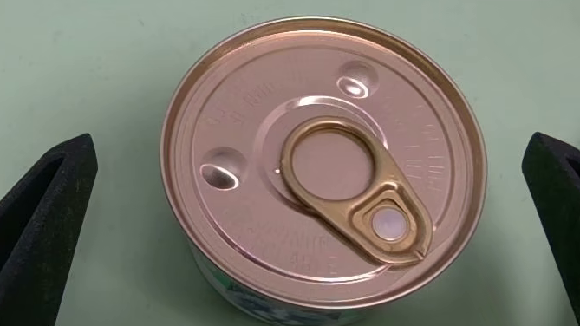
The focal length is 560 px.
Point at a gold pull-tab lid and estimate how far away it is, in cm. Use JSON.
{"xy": [380, 218], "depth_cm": 11.1}
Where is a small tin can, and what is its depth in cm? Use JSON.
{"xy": [326, 149], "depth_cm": 11.8}
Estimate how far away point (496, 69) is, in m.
0.171
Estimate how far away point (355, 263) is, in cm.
10.7
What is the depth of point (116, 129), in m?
0.156
